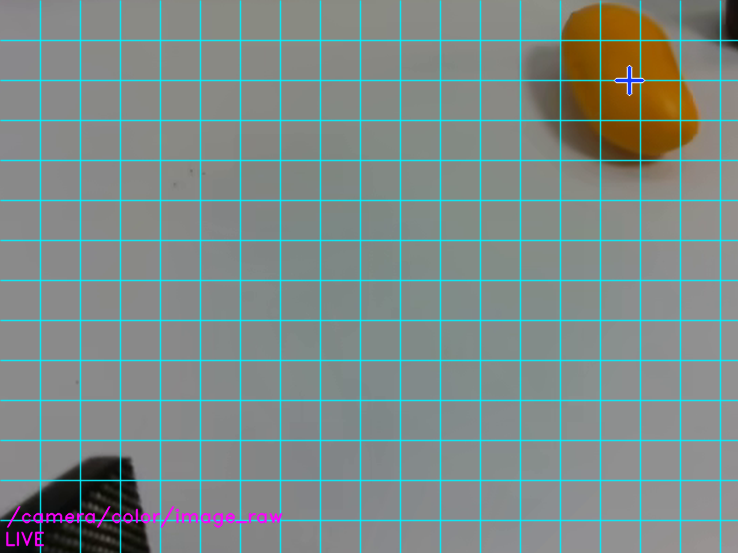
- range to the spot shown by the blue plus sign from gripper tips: 363 millimetres
